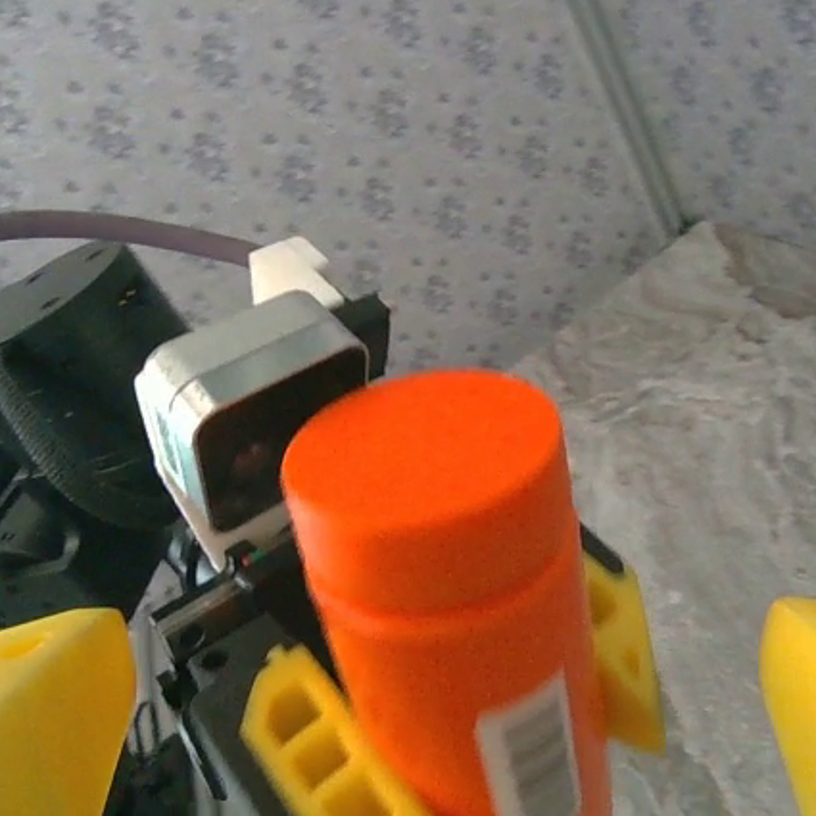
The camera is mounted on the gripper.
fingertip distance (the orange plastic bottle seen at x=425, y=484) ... 31 millimetres
